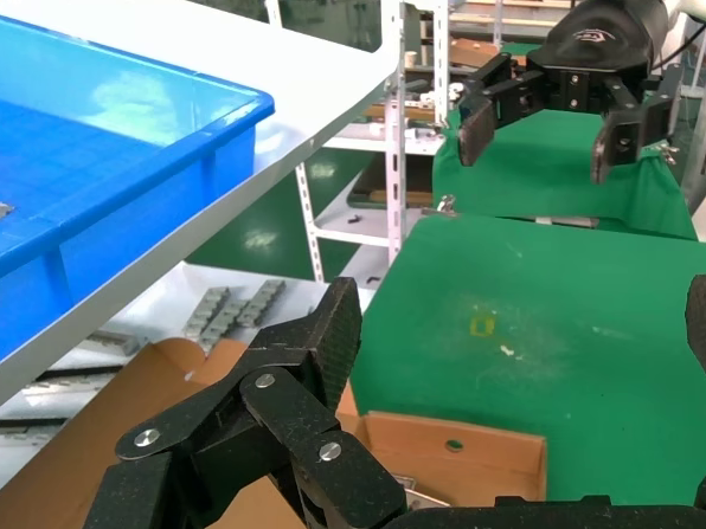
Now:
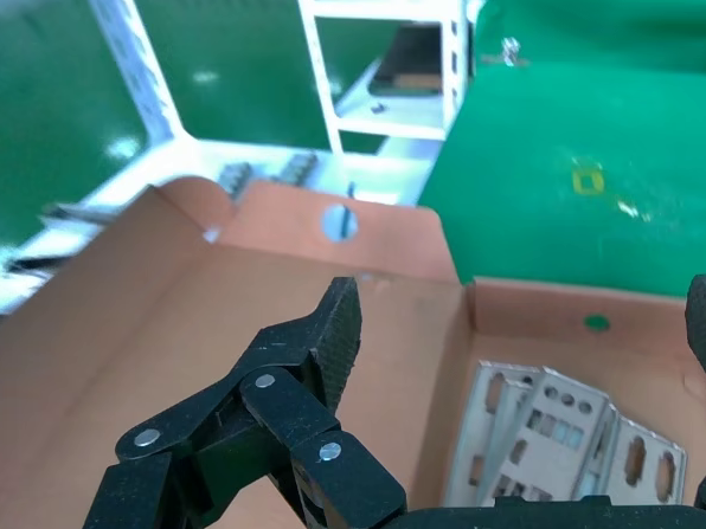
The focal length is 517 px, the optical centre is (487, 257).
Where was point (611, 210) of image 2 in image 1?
[494, 351]
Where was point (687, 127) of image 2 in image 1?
[570, 278]
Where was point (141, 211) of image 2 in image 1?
[141, 360]
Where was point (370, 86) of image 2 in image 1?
[349, 199]
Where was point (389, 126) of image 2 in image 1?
[360, 236]
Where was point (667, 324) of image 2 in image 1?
[501, 449]
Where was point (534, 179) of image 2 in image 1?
[441, 322]
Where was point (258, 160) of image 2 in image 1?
[237, 285]
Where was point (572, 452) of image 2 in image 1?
out of view
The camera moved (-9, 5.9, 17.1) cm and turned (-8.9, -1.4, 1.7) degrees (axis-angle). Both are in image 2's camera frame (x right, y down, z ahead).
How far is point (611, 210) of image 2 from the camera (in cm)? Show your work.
Same point in image 1: (494, 351)
Lens distortion: small
Corrected for the turn = (494, 351) rotated by (8.9, 1.4, -1.7) degrees = (508, 269)
Disparity in x = 508 - 611 = -103 px
Pixels from centre = 508 - 487 = 21 px
Depth = (focal length × move right - pixels from centre × move ahead) / disparity = (517 × (-9) - 21 × 17.1) / (-103) = (-4653 - 359.1) / (-103) = -5012.1 / (-103) = 48.7 cm
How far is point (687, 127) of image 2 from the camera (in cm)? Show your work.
Same point in image 1: (570, 278)
Lens distortion: small
Corrected for the turn = (570, 278) rotated by (8.9, 1.4, -1.7) degrees = (583, 195)
Disparity in x = 583 - 687 = -104 px
Pixels from centre = 583 - 487 = 96 px
Depth = (focal length × move right - pixels from centre × move ahead) / disparity = (517 × (-9) - 96 × 17.1) / (-104) = (-4653 - 1641.6) / (-104) = -6294.6 / (-104) = 60.5 cm
